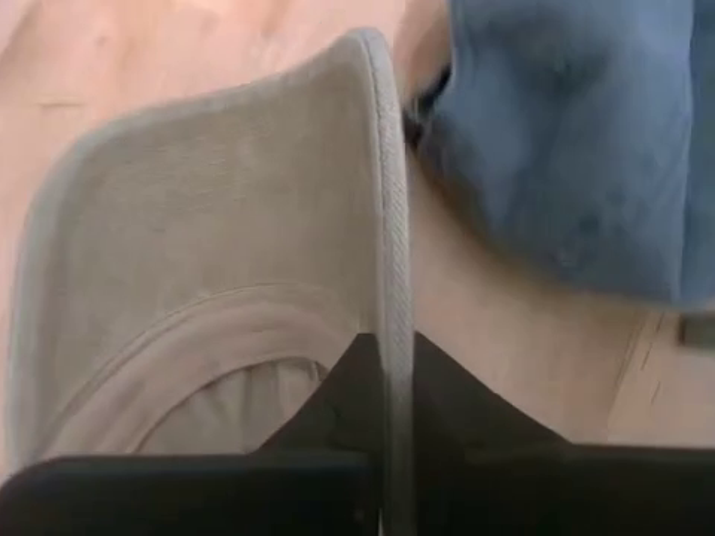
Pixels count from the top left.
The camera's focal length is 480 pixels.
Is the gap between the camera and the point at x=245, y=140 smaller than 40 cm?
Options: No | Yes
Yes
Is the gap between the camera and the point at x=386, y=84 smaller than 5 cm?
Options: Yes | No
No
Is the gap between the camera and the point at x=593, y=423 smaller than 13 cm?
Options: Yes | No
No
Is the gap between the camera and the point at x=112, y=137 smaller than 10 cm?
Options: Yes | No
No
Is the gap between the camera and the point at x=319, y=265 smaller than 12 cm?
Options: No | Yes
No
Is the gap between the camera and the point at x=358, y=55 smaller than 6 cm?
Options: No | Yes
No
